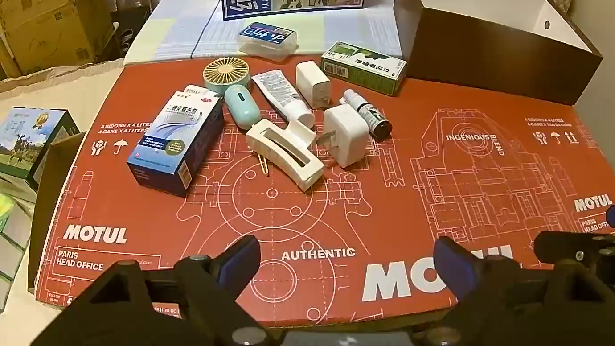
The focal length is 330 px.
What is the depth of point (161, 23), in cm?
53.5
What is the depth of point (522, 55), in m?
0.442
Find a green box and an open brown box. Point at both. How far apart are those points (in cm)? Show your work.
Green box: pixel (363, 67), depth: about 44.8 cm
Open brown box: pixel (494, 52), depth: about 44.5 cm
Difference across the image: about 20.1 cm
Depth difference = 44.8 - 44.5 = 0.3 cm
Distance = sqrt(difference across the image^2 + depth difference^2) = sqrt(20.1^2 + 0.3^2) = 20.1 cm
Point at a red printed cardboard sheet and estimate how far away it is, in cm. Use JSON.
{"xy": [445, 162], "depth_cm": 39.1}
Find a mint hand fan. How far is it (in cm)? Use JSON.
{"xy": [226, 75], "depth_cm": 40.4}
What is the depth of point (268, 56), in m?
0.482
